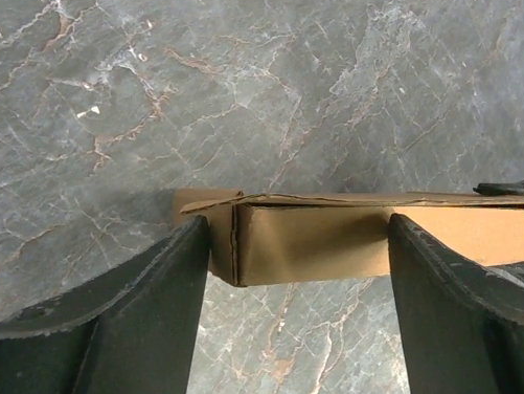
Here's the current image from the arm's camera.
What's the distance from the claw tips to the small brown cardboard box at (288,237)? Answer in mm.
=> around 14 millimetres
